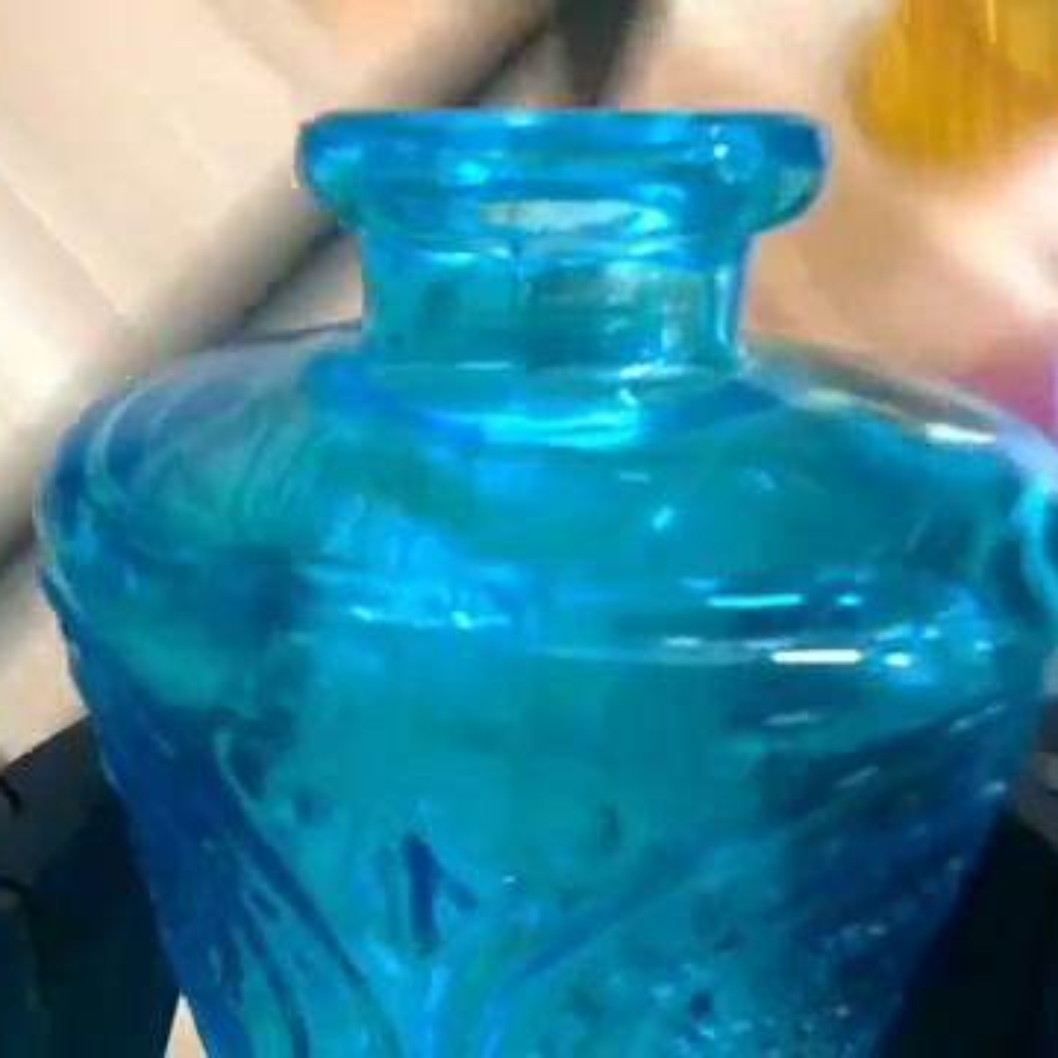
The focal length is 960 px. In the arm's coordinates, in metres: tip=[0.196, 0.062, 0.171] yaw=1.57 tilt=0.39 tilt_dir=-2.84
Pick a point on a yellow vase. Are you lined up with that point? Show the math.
Yellow vase: at (983, 98)
Where the gripper would land: (496, 692)
Offset right in the image ≈ 0.129 m
Offset up in the image ≈ 0.139 m
Image right, in the arm's axes = (cos(yaw), sin(yaw)) = (cos(1.57), sin(1.57)) = (0.001, 1.000)
Image up, in the arm's axes = (-sin(yaw), cos(yaw)) = (-1.000, 0.001)
Move = offset right * image right + offset up * image up = 0.129 * (0.001, 1.000) + 0.139 * (-1.000, 0.001) = (-0.139, 0.129) m
Goal = tip + move = (0.196, 0.062) + (-0.139, 0.129) = (0.057, 0.191) m
Length of the move = sqrt((-0.139)^2 + 0.129^2) = 0.190 m
Lined up (within 0.02 m)? 0.190 >= 0.02, so no
